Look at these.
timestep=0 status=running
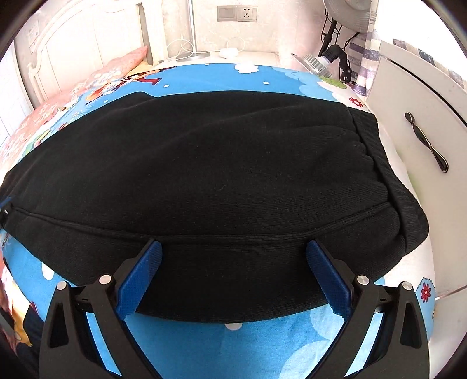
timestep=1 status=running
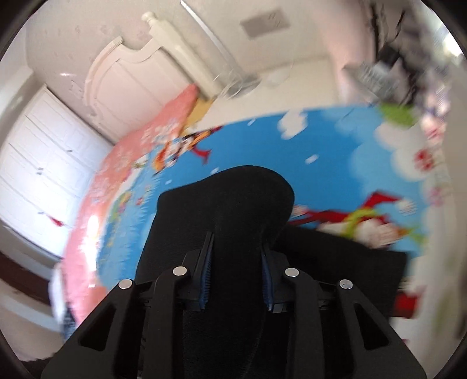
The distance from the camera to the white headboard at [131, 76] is 77.3 centimetres.
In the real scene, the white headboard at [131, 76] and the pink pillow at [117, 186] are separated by 67.0 centimetres, point to point.
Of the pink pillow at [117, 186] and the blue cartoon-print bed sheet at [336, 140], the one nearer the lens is the blue cartoon-print bed sheet.
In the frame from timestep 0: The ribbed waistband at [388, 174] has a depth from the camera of 13.0 centimetres.
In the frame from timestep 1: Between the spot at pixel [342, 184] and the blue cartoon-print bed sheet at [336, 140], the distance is 9.0 centimetres.
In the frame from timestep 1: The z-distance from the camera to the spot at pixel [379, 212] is 18.2 centimetres.
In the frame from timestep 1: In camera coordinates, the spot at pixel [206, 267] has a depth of 8.4 centimetres.
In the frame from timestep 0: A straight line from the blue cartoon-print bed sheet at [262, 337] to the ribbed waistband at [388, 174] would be 18.2 centimetres long.
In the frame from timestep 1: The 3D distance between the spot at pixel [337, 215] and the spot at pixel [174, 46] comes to 85.4 centimetres.
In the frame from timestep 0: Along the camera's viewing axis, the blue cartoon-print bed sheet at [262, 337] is 9.2 centimetres out.
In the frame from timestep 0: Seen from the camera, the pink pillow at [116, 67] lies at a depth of 48.8 centimetres.
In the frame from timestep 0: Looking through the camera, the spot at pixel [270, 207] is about 12.2 centimetres away.
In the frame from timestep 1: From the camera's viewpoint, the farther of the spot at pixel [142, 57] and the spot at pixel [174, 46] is the spot at pixel [142, 57].
